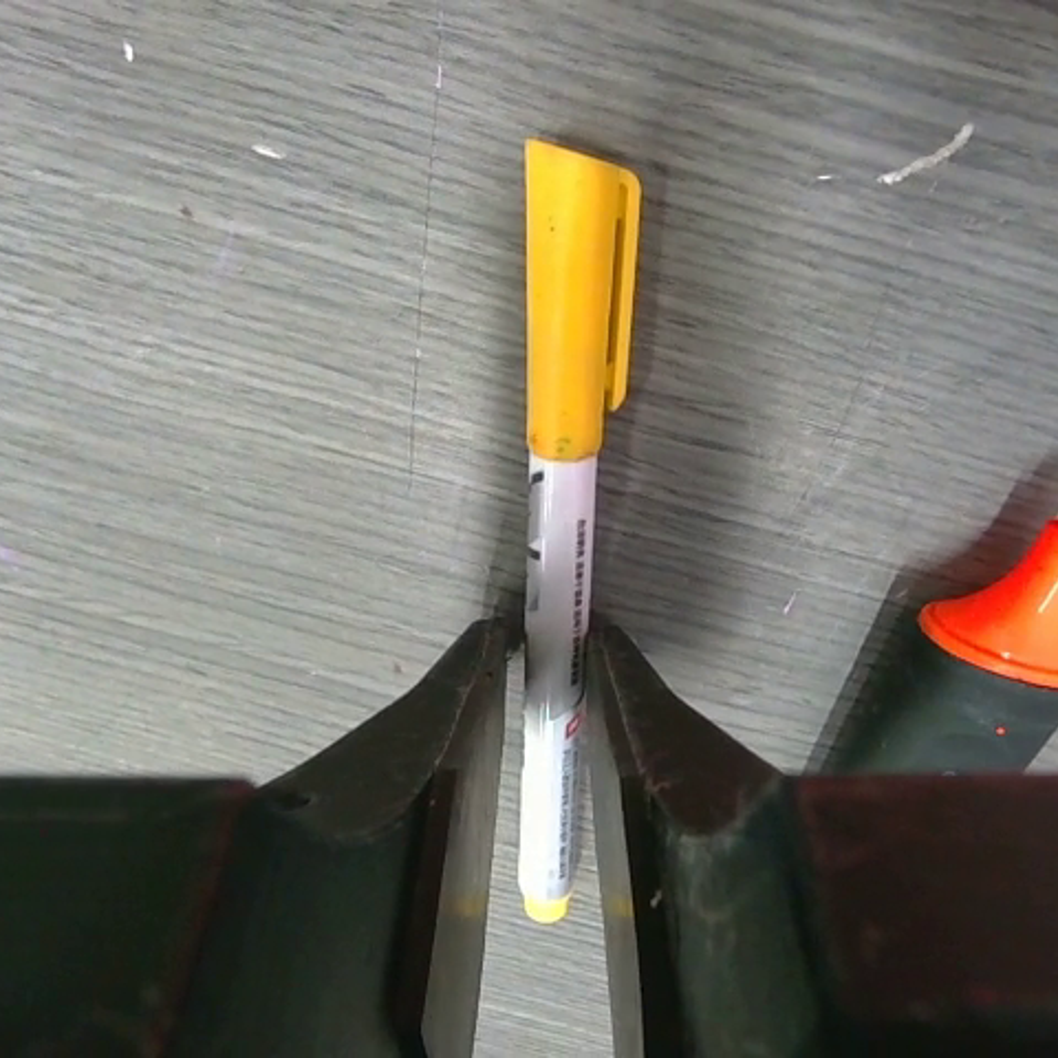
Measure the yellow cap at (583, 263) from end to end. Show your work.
Actual size ≈ 4.0 cm
Opposite edges: (582, 154), (585, 456)
Apparent size = √((585 - 582)² + (456 - 154)²) = 302 px
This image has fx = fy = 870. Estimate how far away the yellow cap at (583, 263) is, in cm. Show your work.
Distance from the camera = focal length × actual size / apparent size = 870 × 4.0 / 302 = 11.5 cm
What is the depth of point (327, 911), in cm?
5.0
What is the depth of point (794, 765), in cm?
15.8
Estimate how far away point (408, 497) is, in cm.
14.2
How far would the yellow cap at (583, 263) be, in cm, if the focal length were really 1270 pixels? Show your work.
Distance from the camera = focal length × actual size / apparent size = 1270 × 4.0 / 302 = 16.8 cm
